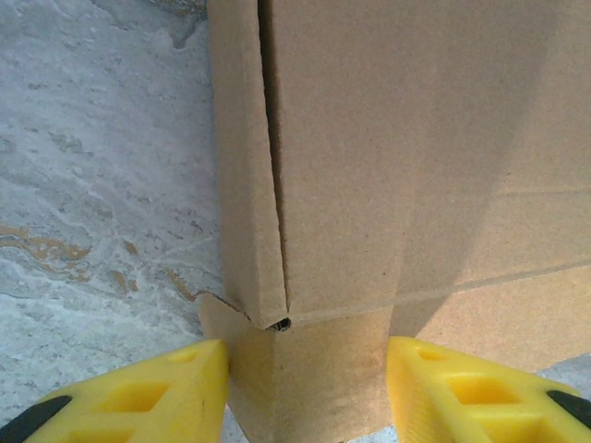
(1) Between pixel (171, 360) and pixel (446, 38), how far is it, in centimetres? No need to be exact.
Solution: It's about 10 cm.
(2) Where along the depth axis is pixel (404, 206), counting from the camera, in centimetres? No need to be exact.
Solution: Its depth is about 9 cm.
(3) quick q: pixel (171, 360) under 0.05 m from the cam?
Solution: No
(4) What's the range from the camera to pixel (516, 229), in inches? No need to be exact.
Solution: Looks like 5 in.
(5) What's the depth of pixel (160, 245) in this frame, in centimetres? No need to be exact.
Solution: About 11 cm.
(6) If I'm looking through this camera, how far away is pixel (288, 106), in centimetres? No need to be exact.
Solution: Around 8 cm.
